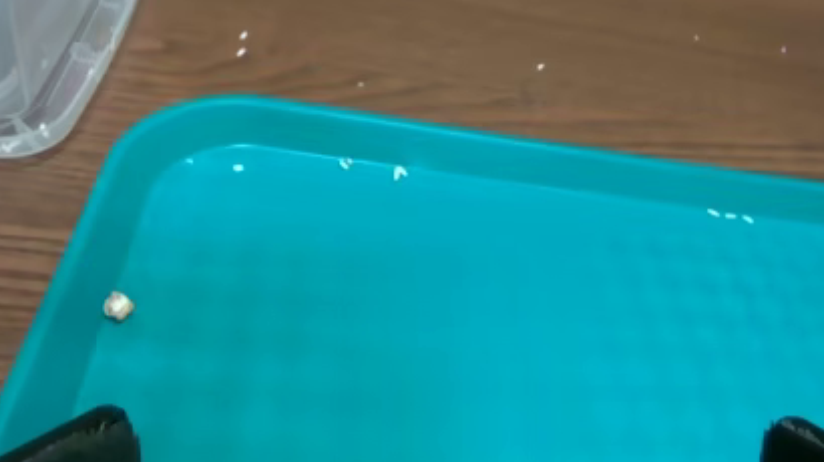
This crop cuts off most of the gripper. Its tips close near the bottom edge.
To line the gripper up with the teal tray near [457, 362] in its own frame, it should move 2 millimetres right and 72 millimetres down.
